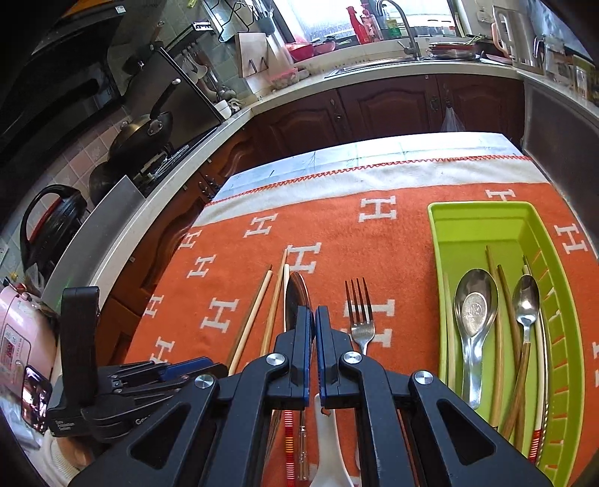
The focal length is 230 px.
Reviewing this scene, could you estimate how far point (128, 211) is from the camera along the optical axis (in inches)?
16.18

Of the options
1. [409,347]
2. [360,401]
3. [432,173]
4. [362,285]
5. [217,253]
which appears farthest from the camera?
[217,253]

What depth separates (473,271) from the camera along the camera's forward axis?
0.502 ft

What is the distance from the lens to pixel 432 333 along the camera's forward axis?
16.1 cm

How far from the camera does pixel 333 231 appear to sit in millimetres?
278

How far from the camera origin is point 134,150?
507mm

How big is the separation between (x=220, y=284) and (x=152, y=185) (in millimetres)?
459

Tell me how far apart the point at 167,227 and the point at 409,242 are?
0.523m

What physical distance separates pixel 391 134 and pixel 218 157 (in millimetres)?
629

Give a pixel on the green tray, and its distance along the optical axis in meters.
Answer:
(483, 225), 0.177 meters

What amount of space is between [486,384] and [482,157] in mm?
334

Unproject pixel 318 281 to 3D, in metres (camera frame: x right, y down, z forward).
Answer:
(0.009, 0.025, 0.240)

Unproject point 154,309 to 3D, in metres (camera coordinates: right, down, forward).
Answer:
(-0.263, 0.089, 0.318)

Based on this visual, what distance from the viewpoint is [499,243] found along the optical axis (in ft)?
0.582

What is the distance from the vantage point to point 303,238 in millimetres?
291

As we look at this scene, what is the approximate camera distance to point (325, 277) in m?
0.240

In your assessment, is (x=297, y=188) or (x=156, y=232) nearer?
(x=297, y=188)

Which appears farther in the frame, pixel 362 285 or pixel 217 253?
pixel 217 253
